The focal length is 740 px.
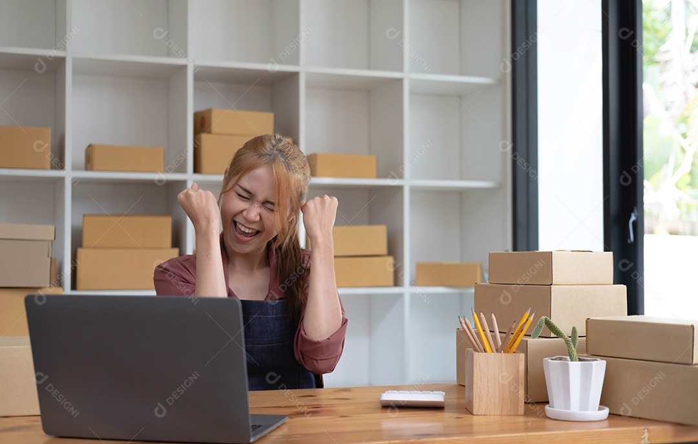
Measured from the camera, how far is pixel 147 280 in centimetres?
280

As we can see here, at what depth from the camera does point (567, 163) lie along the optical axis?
2928 mm

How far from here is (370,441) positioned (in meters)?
1.10

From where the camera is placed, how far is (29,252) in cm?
254

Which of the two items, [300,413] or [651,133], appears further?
[651,133]

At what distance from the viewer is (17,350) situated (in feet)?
4.12

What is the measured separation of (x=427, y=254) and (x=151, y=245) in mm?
1317

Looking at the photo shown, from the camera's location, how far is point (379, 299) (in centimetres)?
330

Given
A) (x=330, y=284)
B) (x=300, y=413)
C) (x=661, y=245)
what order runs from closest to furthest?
(x=300, y=413), (x=330, y=284), (x=661, y=245)

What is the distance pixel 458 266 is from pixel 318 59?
1136 mm

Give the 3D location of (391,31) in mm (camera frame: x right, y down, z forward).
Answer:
(188, -833, 3221)

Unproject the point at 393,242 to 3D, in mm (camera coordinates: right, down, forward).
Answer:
(191, 89, 3180)

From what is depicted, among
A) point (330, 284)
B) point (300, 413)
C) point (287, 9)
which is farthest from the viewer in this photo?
point (287, 9)

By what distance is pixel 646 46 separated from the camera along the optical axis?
8.12ft

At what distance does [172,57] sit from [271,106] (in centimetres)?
54

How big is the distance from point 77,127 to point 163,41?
513 mm

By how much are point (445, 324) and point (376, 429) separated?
2.33 meters

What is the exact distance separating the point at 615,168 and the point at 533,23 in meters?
0.88

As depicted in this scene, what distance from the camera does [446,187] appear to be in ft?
10.6

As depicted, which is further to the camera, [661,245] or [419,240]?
[419,240]

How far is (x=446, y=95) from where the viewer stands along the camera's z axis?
3.53 metres

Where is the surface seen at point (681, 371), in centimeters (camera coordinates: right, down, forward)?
(57, 26, 127)

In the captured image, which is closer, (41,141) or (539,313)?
(539,313)
